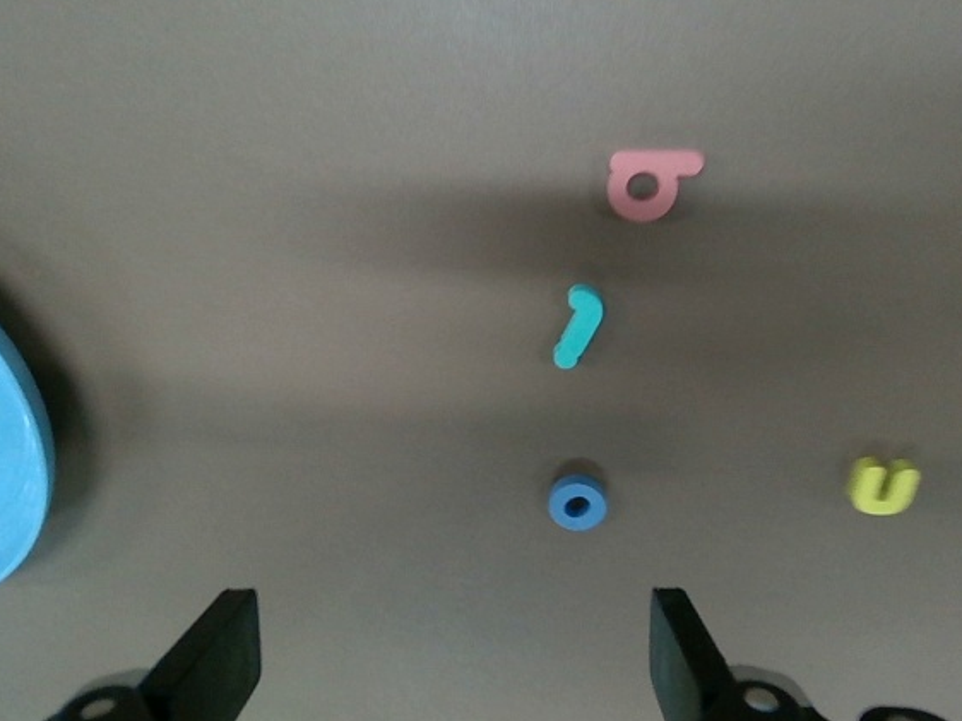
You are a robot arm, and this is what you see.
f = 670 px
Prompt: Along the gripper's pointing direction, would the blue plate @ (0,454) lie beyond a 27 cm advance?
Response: No.

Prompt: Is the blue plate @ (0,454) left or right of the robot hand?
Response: Left.

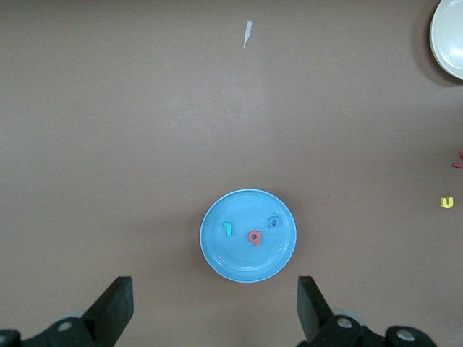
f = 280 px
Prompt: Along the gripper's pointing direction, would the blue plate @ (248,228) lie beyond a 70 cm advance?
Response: No.

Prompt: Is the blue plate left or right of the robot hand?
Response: Right.

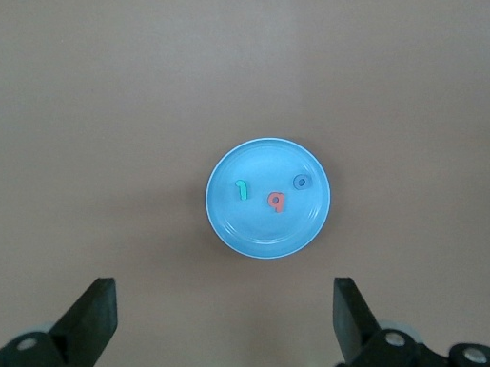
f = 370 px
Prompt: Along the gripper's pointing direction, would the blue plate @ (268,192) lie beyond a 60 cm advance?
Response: No.

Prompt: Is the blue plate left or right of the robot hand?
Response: Right.

